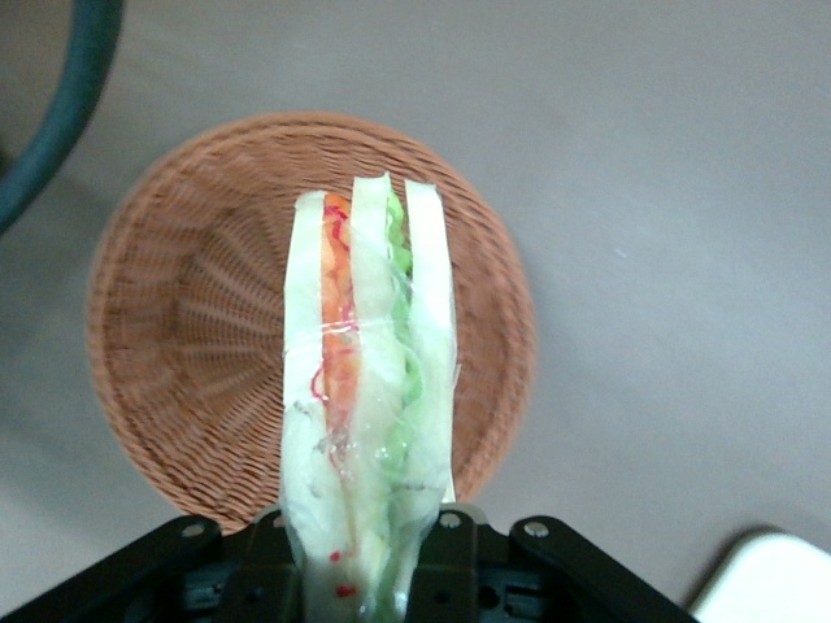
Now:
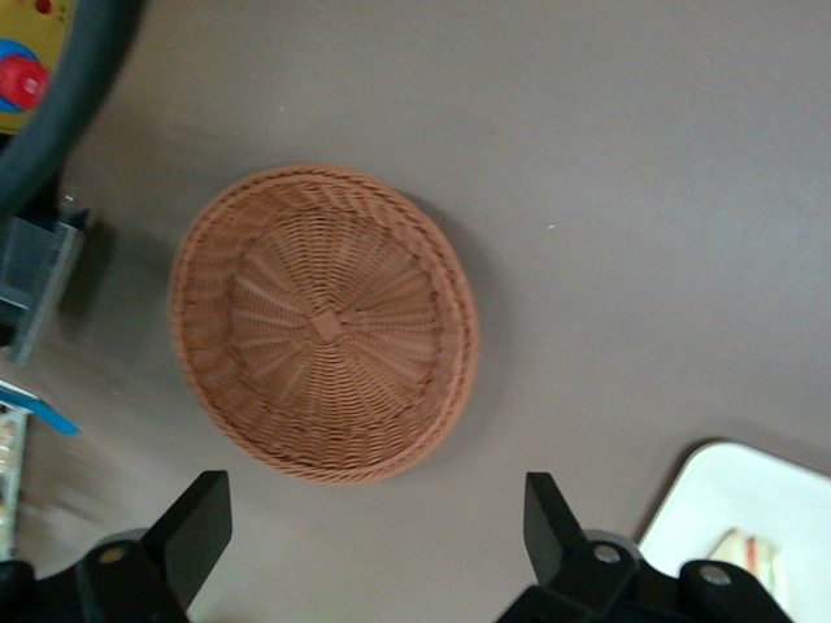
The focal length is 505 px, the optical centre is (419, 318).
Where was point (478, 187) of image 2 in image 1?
[541, 190]
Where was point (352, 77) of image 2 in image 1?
[403, 24]
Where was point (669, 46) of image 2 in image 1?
[791, 63]
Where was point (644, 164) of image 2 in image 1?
[741, 195]
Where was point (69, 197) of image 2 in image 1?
out of view
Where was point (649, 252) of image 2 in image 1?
[730, 300]
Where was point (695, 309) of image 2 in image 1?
[770, 374]
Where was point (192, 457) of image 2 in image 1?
[80, 498]
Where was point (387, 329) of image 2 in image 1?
hidden
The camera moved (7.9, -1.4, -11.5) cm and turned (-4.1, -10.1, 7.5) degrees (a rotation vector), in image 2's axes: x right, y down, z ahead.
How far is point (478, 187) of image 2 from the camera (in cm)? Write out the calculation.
Match in image 1: (541, 190)
Lens distortion: small
Corrected for the turn = (541, 190) rotated by (4.1, 10.1, -7.5) degrees = (622, 120)
Disparity in x = 622 - 478 = 144 px
Pixels from centre = 622 - 419 = 203 px
Depth = (focal length * move right - pixels from centre * move ahead) / disparity = (505 * 7.9 - 203 * (-11.5)) / 144 = (3989.5 - (-2334.5)) / 144 = 6324 / 144 = 43.9 cm
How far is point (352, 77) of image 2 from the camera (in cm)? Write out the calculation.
Match in image 1: (403, 24)
Lens distortion: small
Corrected for the turn = (403, 24) rotated by (4.1, 10.1, -7.5) degrees = (451, -29)
Disparity in y = -29 - 77 = -106 px
Pixels from centre = -29 - 318 = -347 px
Depth = (focal length * move down - pixels from centre * move ahead) / disparity = (505 * (-1.4) - (-347) * (-11.5)) / (-106) = (-707 - 3990.5) / (-106) = -4697.5 / (-106) = 44.3 cm
